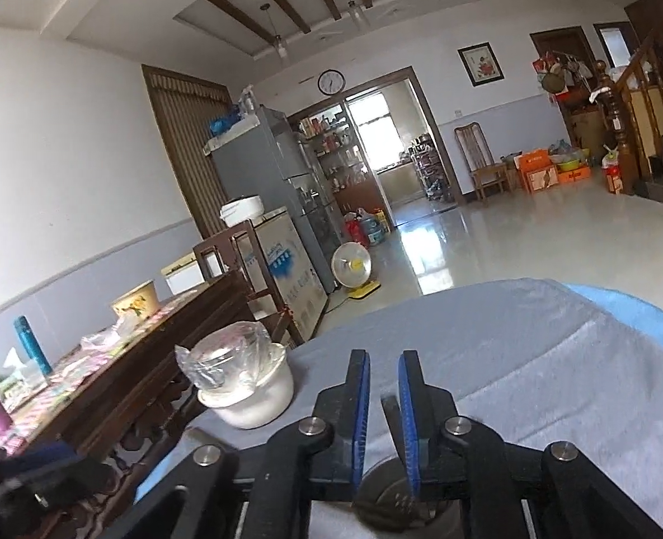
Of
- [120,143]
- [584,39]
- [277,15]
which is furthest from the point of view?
[584,39]

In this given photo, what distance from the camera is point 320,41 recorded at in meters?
3.695

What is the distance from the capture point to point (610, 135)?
2.943 m

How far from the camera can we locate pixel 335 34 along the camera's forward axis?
11.848 ft

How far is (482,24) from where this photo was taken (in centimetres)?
346.4

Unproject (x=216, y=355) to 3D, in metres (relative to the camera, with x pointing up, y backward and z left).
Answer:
(-0.135, -0.521, 0.188)

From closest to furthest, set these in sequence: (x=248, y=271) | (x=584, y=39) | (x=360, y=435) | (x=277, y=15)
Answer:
(x=360, y=435), (x=248, y=271), (x=277, y=15), (x=584, y=39)

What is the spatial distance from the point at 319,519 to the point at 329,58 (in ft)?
16.063

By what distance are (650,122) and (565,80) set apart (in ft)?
7.419

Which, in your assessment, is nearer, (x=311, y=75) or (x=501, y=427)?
(x=501, y=427)

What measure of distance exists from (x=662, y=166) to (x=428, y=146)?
3205 millimetres

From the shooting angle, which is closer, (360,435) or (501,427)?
(360,435)

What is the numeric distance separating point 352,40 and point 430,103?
1406 millimetres

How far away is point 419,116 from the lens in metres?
4.339

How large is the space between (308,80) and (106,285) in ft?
12.596

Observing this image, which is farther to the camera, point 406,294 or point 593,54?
point 593,54

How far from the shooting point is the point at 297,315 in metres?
2.242

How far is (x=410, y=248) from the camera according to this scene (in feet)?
11.400

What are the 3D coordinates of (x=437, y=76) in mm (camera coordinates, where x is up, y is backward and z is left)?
(2568, -3894, -1331)

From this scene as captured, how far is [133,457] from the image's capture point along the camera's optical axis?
51.2cm

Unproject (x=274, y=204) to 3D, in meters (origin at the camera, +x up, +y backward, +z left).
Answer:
(0.563, -2.961, 0.502)

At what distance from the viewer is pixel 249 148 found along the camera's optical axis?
112.79 inches

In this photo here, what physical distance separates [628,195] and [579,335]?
2.953 meters
